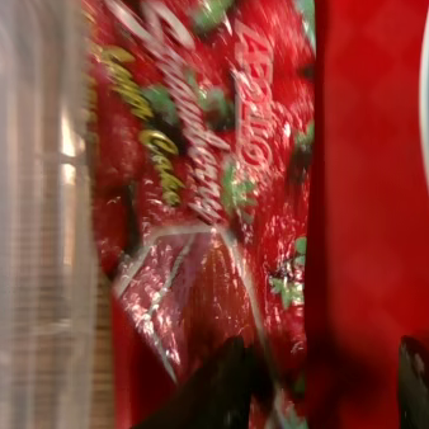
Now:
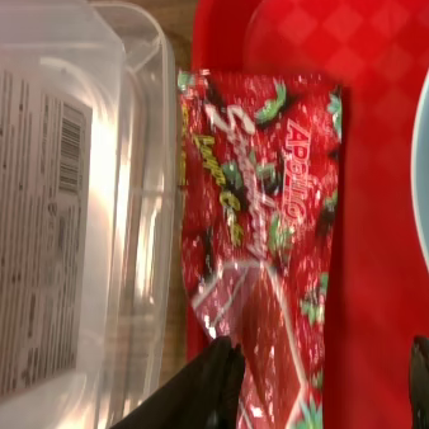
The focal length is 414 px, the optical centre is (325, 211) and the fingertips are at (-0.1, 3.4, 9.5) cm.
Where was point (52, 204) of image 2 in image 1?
out of view
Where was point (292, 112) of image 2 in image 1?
[243, 12]
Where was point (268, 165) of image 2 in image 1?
[215, 91]
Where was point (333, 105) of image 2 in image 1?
[301, 0]
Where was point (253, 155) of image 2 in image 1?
[191, 76]
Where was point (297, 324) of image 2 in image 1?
[267, 308]
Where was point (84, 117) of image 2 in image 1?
out of view
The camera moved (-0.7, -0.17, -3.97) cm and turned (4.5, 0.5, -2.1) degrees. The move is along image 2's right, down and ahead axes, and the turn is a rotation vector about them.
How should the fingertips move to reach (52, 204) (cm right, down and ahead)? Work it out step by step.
Match in image 1: out of view, so can't triangulate
Depth by eye: about 10.7 cm
Right of the camera = (x - centre x) * depth / focal length = (52 - 325) * 10.7 / 414 = -7.1 cm
Down from the camera = (y - centre y) * depth / focal length = (204 - 211) * 10.7 / 414 = -0.2 cm
Offset = (right, down, depth) - fingertips = (-7.1, -0.2, 10.7) - (-0.1, 3.4, 9.5) = (-7.0, -3.6, 1.2) cm
Is that point where the fingertips would close? no
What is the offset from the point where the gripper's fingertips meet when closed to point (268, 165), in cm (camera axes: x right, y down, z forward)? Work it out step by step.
Match in image 1: (215, 91)
Lens distortion: small
Corrected for the turn = (215, 91) rotated by (-4.5, -0.5, 2.1) degrees = (217, 121)
Shift in x = 217 - 268 = -51 px
Pixels from centre = 217 - 325 = -108 px
Depth = (focal length * move right - pixels from centre * move ahead) / shift = (414 * (-0.7) - (-108) * (-3.97)) / (-51) = (-289.8 - 428.76) / (-51) = -718.56 / (-51) = 14.1 cm
Right of the camera = (x - centre x) * depth / focal length = (268 - 325) * 14.1 / 414 = -1.9 cm
Down from the camera = (y - centre y) * depth / focal length = (165 - 211) * 14.1 / 414 = -1.6 cm
Offset = (right, down, depth) - fingertips = (-1.9, -1.6, 14.1) - (-0.1, 3.4, 9.5) = (-1.8, -5.0, 4.6) cm
Is that point where the fingertips would close? no
